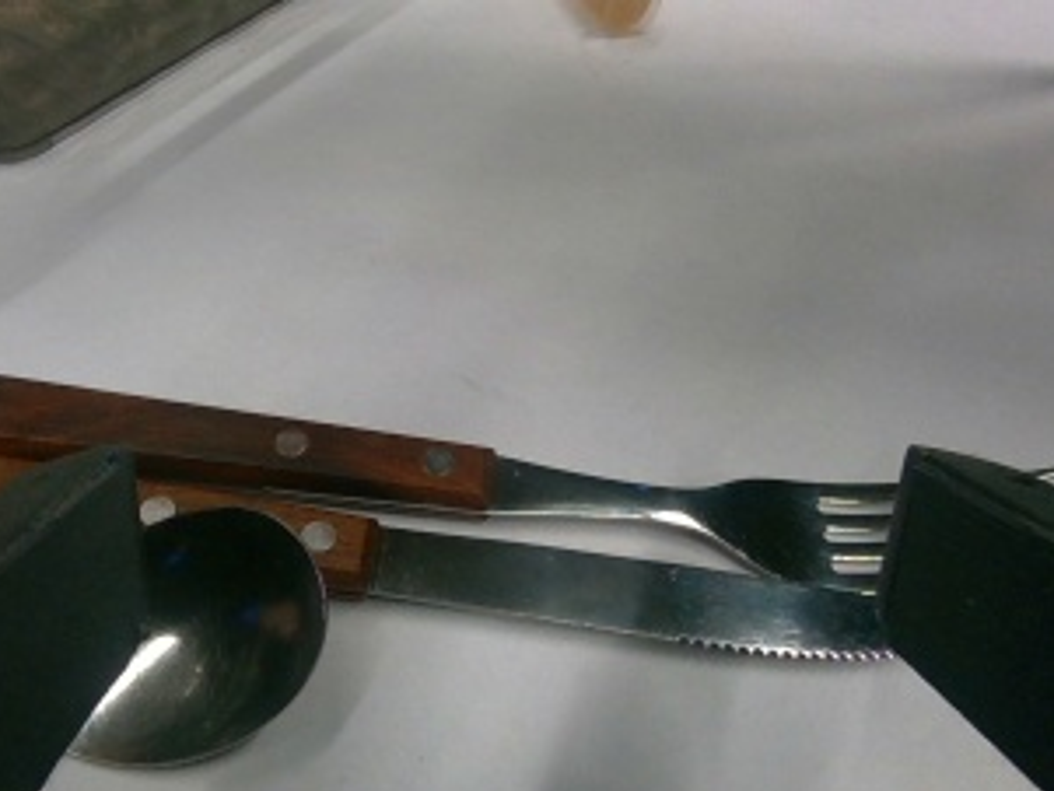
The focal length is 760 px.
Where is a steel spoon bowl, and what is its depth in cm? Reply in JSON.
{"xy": [208, 631], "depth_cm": 11.4}
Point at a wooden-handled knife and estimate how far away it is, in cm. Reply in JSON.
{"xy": [611, 596], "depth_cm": 13.1}
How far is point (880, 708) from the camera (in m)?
0.13
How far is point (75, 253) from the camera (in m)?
0.18
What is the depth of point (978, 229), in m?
0.21
